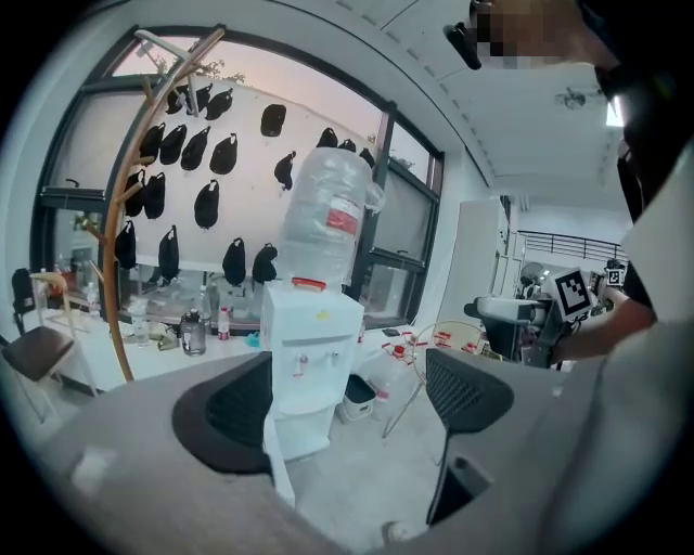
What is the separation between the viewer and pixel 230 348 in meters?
0.751

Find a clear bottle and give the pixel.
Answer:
(326, 218)

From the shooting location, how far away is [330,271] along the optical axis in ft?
1.676

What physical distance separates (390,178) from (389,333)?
1425 millimetres

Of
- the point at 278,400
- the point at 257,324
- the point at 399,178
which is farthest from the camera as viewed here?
the point at 399,178

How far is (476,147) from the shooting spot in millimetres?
1569

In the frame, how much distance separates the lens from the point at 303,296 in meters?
0.449

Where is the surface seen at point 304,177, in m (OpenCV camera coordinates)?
(-0.143, -0.298, 0.452)

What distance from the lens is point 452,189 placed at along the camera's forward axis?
62.87 inches

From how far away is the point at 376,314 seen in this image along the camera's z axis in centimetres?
168.6

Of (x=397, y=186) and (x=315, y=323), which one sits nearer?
(x=315, y=323)

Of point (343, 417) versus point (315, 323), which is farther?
point (343, 417)

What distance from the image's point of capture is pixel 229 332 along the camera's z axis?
78.8cm

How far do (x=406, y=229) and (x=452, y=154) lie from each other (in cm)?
129.8

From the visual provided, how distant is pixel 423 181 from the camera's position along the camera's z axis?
5.414 feet

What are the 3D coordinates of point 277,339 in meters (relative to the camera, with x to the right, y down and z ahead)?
(-0.195, 0.176, 0.396)

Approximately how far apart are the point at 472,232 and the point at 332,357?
1.722 meters

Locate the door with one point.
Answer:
[280,467]

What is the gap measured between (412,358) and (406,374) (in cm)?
11.4
